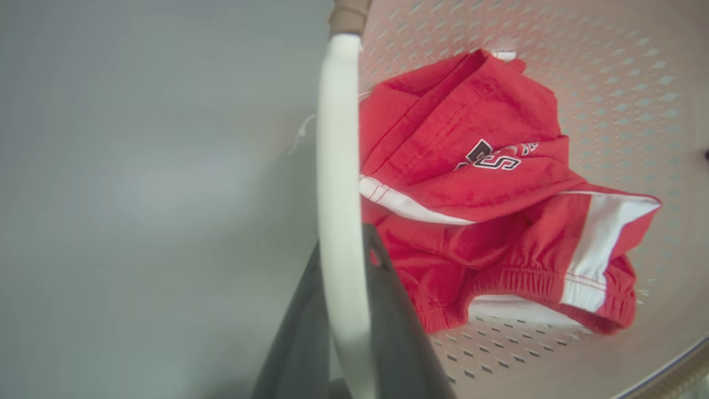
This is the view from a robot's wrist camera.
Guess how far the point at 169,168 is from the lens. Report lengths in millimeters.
about 208 mm

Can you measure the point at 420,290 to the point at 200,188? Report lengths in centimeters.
about 19.4 cm

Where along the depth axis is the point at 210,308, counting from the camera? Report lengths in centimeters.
about 22.4 cm

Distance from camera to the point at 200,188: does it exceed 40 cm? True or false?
false

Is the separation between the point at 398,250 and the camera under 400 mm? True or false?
true

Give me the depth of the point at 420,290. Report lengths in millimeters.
about 217 mm

